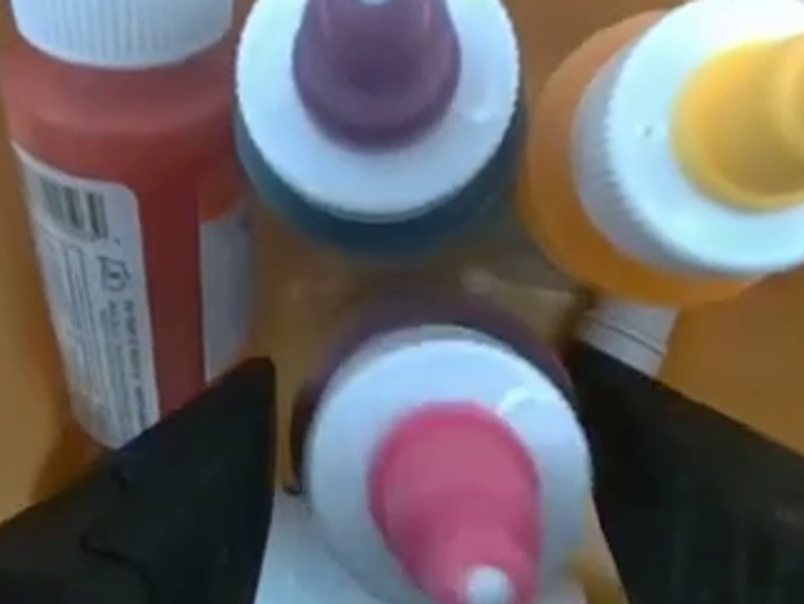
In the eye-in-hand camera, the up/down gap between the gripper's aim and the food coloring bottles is 0.044m up.
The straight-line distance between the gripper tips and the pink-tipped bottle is 0.035m.
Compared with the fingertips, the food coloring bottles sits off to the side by 0.008m to the left.
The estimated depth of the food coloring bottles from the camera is 0.075m.
